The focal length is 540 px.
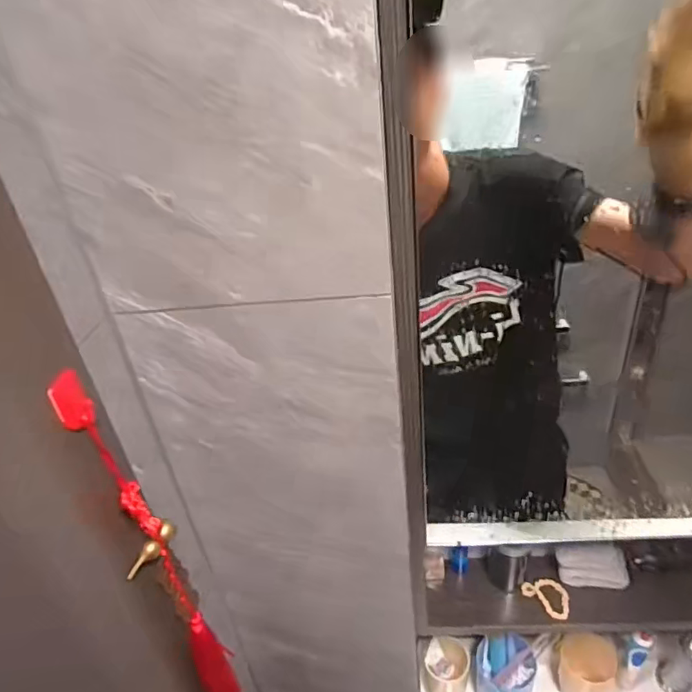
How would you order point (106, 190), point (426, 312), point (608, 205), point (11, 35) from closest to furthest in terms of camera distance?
point (11, 35) → point (106, 190) → point (608, 205) → point (426, 312)

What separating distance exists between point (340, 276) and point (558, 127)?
140.0 cm

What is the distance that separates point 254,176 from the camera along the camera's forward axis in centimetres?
31.7

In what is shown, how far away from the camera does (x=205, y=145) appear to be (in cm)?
30.8

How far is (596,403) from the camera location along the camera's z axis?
2.026 m

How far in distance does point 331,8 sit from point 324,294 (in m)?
0.155

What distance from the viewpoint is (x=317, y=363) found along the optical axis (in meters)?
0.374

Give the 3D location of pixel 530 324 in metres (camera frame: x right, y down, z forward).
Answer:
(0.332, -0.038, 0.950)

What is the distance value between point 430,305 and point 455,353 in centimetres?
10.6

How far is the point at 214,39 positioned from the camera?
278 millimetres

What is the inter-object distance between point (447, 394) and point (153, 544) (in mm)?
716

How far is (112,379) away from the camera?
36.2 centimetres

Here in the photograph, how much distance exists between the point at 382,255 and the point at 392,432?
140 millimetres

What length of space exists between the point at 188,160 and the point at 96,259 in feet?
0.282

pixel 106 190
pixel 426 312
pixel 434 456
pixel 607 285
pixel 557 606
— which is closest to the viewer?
pixel 106 190

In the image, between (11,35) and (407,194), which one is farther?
(407,194)

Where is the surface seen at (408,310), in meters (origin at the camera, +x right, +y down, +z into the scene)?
(0.050, -0.028, 0.430)

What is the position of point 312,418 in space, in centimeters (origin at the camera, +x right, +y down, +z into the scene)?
(-2.5, 5.5, 40.2)

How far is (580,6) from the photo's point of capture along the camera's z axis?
130.8 cm

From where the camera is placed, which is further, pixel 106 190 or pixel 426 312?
pixel 426 312

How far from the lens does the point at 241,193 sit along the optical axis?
324 millimetres

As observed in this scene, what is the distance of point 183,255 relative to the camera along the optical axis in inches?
13.54

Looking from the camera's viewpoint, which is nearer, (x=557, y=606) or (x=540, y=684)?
(x=557, y=606)
